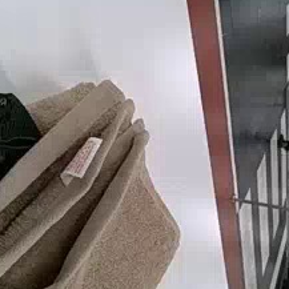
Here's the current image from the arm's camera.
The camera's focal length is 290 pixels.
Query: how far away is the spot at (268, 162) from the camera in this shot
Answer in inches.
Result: Approximately 170.5in.
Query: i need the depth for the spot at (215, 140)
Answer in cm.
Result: That's 260.9cm.
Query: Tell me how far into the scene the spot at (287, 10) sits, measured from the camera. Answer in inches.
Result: Its depth is about 185.9in.
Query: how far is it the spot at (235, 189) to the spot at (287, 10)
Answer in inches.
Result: Roughly 131.4in in a straight line.
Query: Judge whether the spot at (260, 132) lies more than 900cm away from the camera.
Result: No.
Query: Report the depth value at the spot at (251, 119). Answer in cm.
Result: Maybe 347.6cm.
